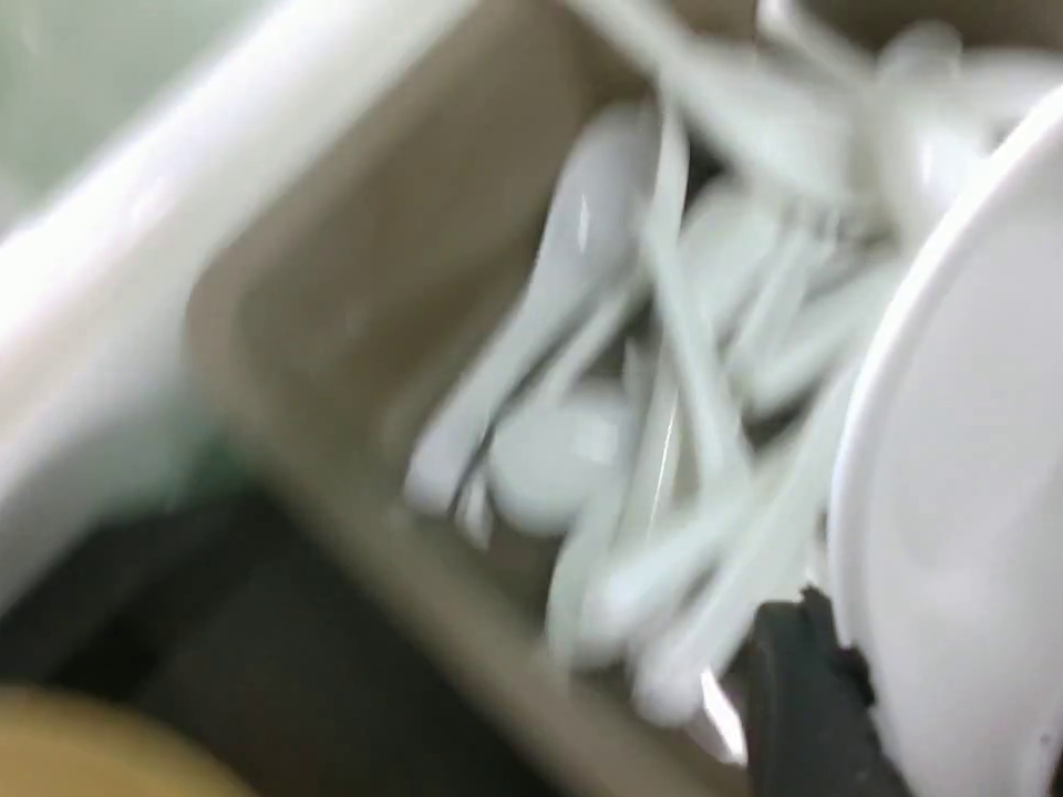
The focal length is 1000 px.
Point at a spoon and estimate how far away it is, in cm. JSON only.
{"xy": [604, 184], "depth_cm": 35.5}
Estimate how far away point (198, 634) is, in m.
0.315
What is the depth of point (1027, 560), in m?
0.107
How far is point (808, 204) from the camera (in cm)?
32.9
